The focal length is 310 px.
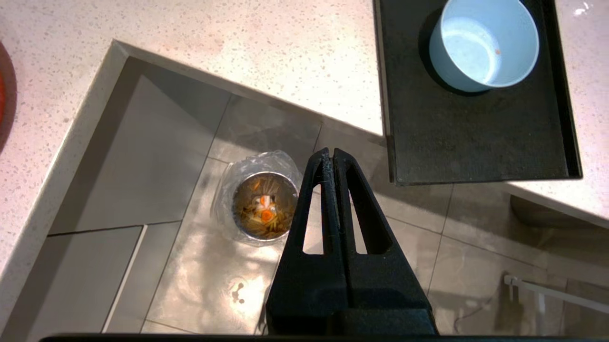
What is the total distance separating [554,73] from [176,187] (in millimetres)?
807

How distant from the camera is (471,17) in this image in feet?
1.24

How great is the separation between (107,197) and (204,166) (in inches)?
25.94

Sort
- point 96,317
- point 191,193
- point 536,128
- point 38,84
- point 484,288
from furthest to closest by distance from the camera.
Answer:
point 484,288 → point 191,193 → point 96,317 → point 536,128 → point 38,84

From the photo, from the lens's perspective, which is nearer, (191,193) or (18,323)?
(18,323)

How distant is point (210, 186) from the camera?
1.12 m

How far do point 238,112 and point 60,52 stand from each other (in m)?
0.85

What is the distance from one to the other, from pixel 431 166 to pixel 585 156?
0.780 ft

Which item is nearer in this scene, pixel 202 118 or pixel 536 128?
pixel 536 128

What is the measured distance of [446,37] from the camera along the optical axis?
379mm

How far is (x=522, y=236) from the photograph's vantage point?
1293 millimetres

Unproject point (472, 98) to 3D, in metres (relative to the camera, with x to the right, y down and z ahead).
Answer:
(0.210, -0.096, 0.382)

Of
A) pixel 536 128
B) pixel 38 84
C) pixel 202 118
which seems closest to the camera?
pixel 38 84

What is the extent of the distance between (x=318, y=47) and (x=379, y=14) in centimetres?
8.3

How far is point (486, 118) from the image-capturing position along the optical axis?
381 mm

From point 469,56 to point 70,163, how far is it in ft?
1.56

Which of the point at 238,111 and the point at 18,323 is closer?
the point at 18,323

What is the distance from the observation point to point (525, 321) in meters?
1.25

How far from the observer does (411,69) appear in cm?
37.4

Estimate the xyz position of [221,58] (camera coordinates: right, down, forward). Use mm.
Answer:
(-90, -130, 343)

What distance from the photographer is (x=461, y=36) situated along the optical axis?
0.38m

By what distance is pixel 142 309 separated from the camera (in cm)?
88.9

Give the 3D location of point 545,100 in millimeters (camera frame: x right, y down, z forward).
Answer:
(313, -98, 396)
